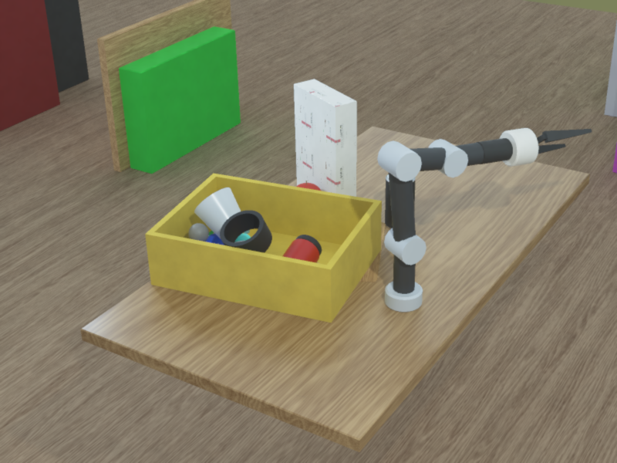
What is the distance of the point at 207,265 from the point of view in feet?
6.380

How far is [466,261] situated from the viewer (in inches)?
82.10

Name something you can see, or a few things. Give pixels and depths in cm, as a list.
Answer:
- cup (217, 209): 202.1 cm
- ball (198, 232): 202.9 cm

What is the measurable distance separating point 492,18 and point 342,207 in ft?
14.239

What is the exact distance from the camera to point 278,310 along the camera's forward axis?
75.92 inches

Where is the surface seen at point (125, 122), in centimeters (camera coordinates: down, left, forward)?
(-46.7, 78.4, 419.1)

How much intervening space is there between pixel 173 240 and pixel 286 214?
1.039 feet

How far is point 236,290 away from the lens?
1947mm

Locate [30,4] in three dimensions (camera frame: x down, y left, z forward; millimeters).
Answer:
(-1081, 1323, 4660)

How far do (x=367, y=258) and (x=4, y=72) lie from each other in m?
3.120

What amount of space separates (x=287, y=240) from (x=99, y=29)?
4.310 metres

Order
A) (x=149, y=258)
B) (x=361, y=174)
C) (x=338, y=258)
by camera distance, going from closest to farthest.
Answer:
(x=338, y=258) → (x=149, y=258) → (x=361, y=174)

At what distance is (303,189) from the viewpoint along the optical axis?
2.131 metres

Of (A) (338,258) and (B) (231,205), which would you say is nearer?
(A) (338,258)

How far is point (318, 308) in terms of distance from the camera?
1887 mm

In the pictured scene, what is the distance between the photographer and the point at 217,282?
6.416ft

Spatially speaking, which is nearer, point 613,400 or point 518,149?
point 518,149

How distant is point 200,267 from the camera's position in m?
1.955
